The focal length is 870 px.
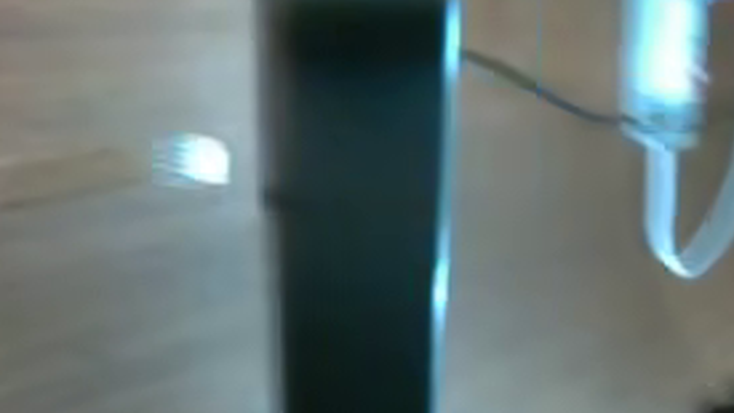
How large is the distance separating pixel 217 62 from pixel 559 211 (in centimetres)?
26.3

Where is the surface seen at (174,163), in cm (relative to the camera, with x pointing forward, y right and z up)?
(32.4, -7.2, 1.6)

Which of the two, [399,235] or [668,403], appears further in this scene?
[668,403]

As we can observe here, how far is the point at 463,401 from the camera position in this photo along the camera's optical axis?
1.552 ft

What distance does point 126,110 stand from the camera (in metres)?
0.308

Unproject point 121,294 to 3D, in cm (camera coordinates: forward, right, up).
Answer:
(31.4, -8.9, -3.2)

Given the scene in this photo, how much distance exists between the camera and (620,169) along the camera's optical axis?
22.50 inches

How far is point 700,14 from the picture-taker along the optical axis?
576mm

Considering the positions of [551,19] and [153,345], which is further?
[551,19]

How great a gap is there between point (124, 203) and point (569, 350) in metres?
0.333

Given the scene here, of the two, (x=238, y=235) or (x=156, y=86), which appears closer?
(x=156, y=86)

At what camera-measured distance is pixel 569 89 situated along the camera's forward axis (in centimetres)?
51.5

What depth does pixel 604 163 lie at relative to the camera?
55.3 centimetres

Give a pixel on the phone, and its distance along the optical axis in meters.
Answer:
(364, 211), 0.050 meters

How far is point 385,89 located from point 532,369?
0.492m

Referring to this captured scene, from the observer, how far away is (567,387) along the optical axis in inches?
21.67

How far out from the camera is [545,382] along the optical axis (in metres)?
0.531

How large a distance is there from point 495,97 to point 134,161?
0.717 ft
